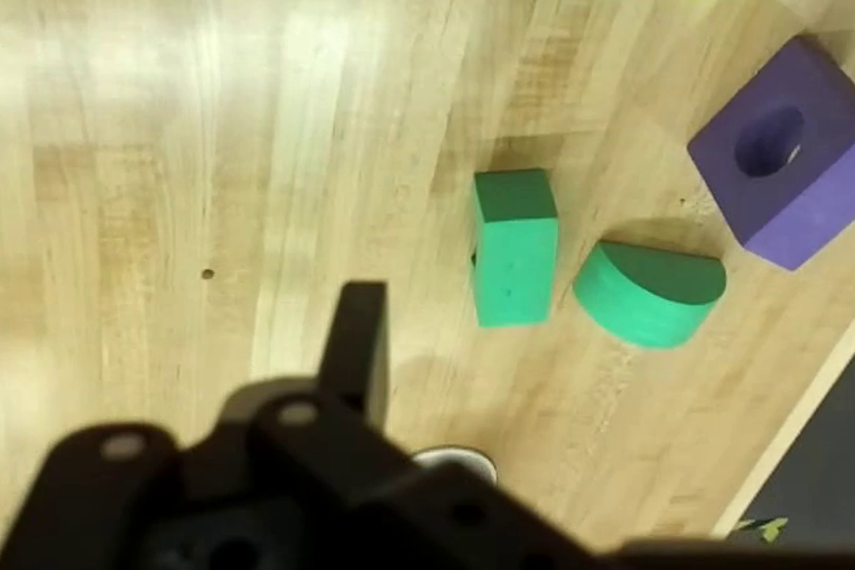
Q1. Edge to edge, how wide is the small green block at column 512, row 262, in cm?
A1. Looks like 3.8 cm.

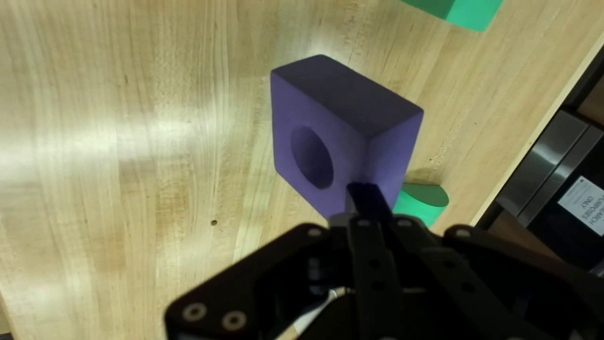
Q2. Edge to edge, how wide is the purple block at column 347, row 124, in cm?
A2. Looks like 8.4 cm.

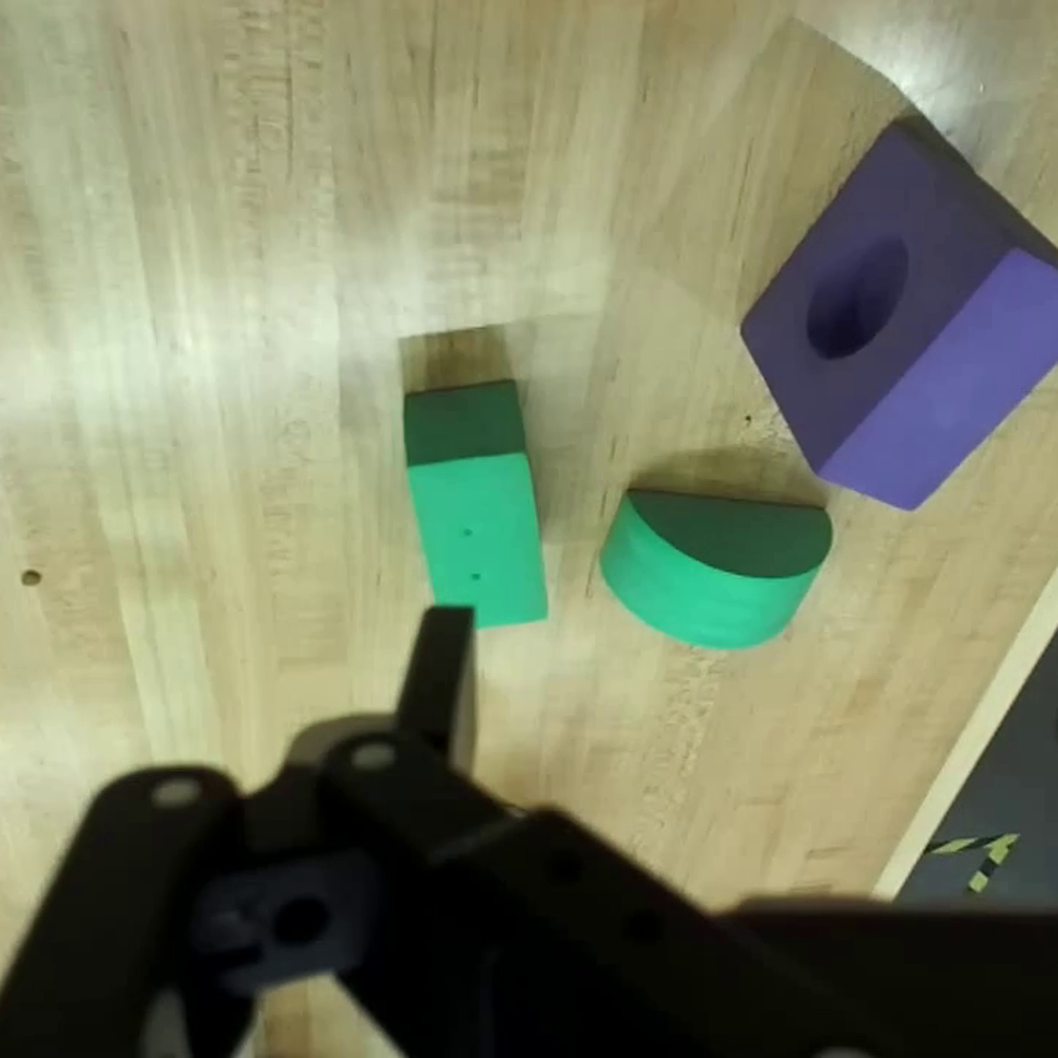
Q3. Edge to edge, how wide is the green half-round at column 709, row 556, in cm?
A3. Looks like 7.5 cm.

